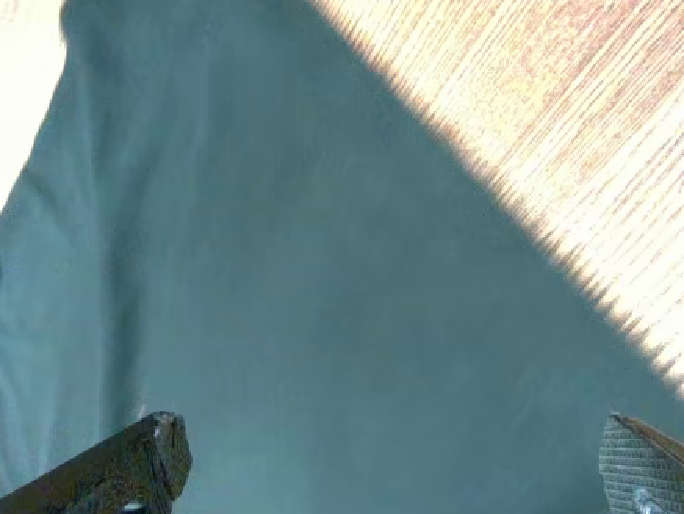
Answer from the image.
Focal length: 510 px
Of the point at [388, 14] and the point at [111, 306], which has the smaller depth?
A: the point at [111, 306]
B: the point at [388, 14]
B: the point at [388, 14]
Of the point at [238, 179] and the point at [484, 356], which has the smaller depth?
A: the point at [238, 179]
B: the point at [484, 356]
B: the point at [484, 356]
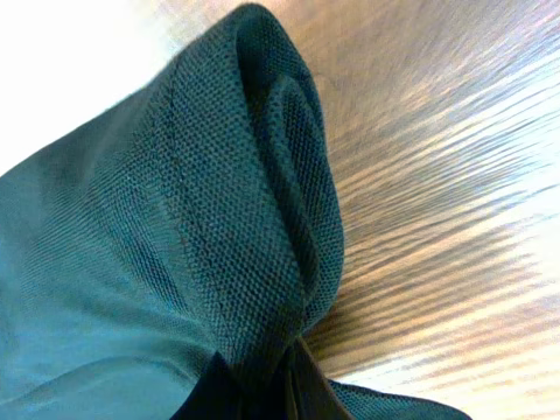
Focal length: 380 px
Of the point at [312, 379] and the point at [7, 140], which has the smaller depth?
A: the point at [312, 379]
B: the point at [7, 140]
A: the point at [312, 379]
Of the point at [27, 155] and the point at [142, 40], which has the smaller depth?
A: the point at [27, 155]
B: the point at [142, 40]
B: the point at [142, 40]
